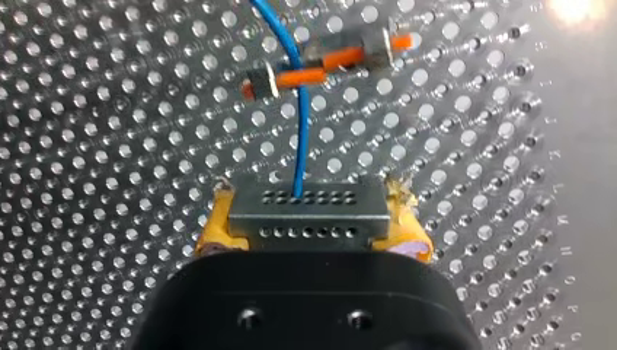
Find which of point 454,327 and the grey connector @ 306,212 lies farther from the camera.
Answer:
grey connector @ 306,212
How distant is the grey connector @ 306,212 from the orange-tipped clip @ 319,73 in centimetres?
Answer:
3.8
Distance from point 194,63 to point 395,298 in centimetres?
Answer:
23.6
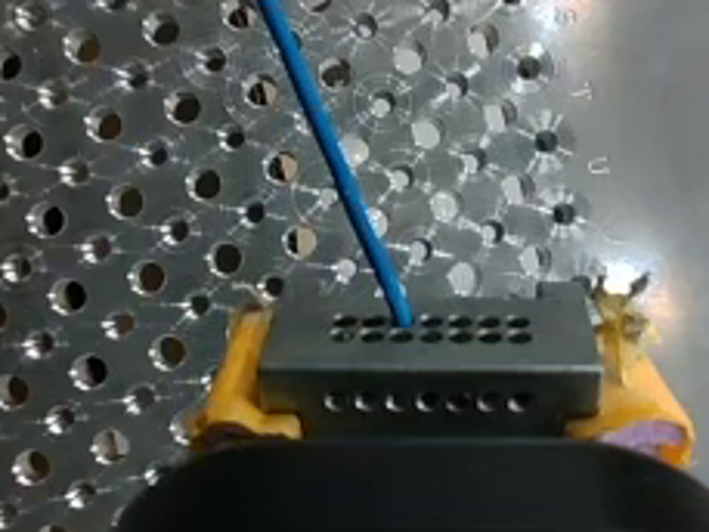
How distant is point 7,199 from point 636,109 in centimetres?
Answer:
16.6
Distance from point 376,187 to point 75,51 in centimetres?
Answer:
8.4
